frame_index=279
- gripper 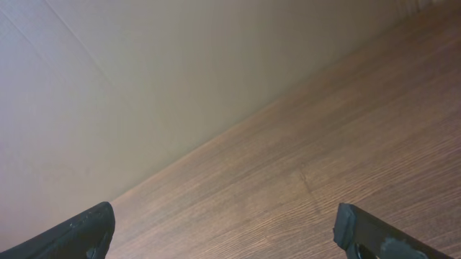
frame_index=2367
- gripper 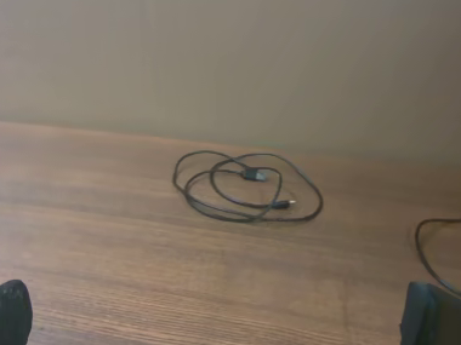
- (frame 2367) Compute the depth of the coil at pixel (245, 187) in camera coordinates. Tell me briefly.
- The coil at pixel (245, 187) sits about 51.9cm away.
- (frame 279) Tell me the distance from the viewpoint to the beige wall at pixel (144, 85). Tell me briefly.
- It's roughly 58.5cm from the lens.
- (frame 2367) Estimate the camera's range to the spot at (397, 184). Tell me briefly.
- Somewhere near 54.7cm.
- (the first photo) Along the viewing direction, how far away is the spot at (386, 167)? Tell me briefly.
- The depth is 27.9cm.
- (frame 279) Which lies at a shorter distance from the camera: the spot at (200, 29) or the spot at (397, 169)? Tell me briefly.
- That's the spot at (397, 169).
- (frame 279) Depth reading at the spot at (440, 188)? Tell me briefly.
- 22.9cm.
